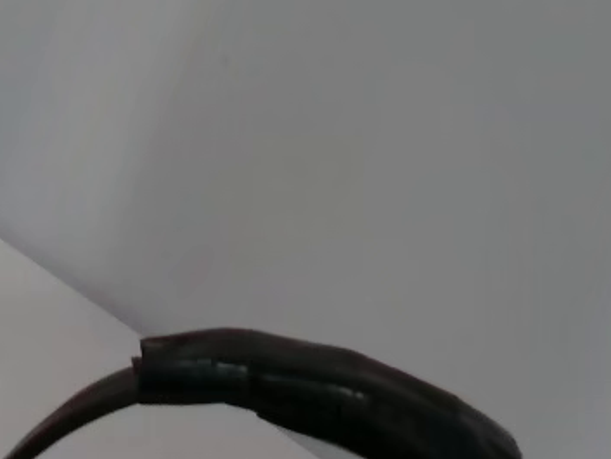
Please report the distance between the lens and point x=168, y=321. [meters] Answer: Approximately 0.564 m.
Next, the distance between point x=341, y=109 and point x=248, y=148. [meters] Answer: Roughly 0.059 m.
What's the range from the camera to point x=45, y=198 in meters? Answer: Looks like 0.621 m.
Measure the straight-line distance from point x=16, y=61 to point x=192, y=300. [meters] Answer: About 0.199 m apart.
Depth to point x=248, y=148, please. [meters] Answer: The camera is 0.532 m from point x=248, y=148.
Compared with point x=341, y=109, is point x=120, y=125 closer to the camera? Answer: No.
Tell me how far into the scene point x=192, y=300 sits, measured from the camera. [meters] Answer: It's about 0.556 m away.
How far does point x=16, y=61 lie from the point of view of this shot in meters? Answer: About 0.634 m.
